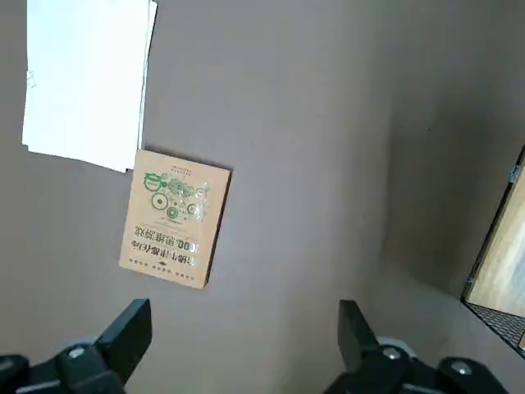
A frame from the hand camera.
Question: How much do the fingers need to go left or right to get in line with the tan book located at (177, 194) (cm)? Positive means right.
Answer: -15.5

Question: Would the gripper still be short of the tan book located at (177, 194) after advancing 60 centimeters in the direction it points? Yes or no?
Answer: no

